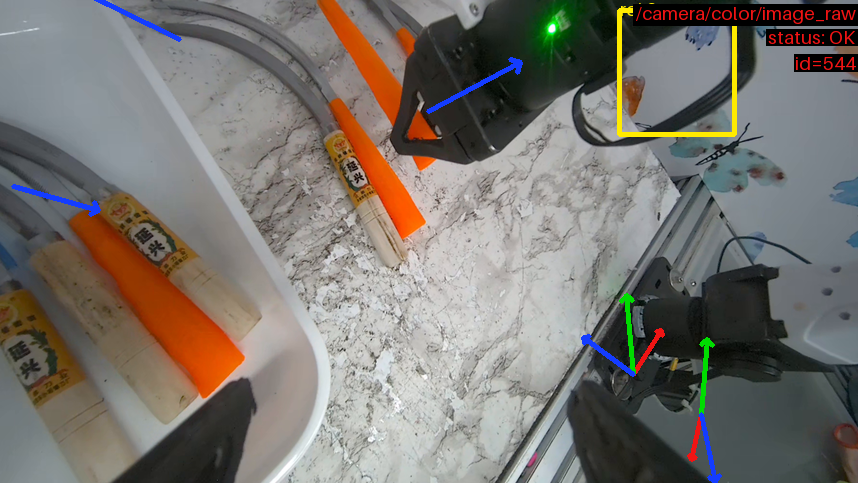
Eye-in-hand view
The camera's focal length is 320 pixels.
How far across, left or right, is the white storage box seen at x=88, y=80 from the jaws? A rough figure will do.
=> left: 24 cm
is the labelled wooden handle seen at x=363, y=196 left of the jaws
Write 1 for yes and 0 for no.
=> 1
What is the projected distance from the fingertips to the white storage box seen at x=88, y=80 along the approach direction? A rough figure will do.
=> ~20 cm
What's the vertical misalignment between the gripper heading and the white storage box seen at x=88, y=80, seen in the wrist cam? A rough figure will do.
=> up: 6 cm
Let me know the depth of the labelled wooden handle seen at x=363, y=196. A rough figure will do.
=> ~29 cm
